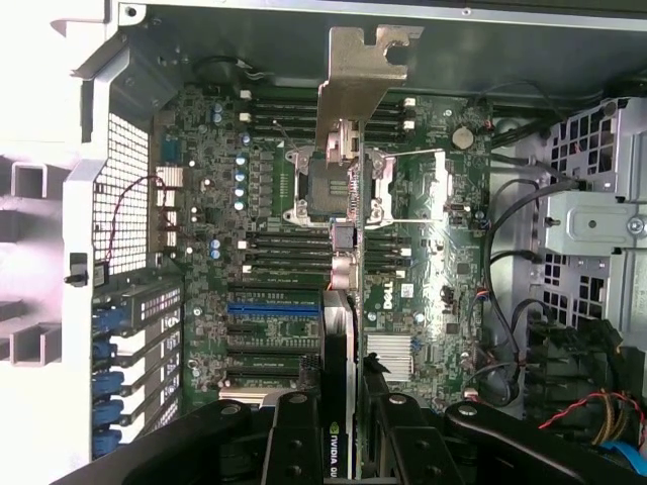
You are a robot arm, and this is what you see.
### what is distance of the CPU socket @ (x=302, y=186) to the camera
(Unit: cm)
37.0 centimetres

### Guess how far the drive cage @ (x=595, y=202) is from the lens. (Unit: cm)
29.9 centimetres

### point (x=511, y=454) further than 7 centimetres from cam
yep

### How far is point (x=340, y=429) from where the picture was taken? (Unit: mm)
129 millimetres

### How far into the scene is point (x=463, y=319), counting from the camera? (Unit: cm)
38.1 centimetres

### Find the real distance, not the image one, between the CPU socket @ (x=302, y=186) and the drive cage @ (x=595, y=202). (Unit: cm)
23.8 centimetres

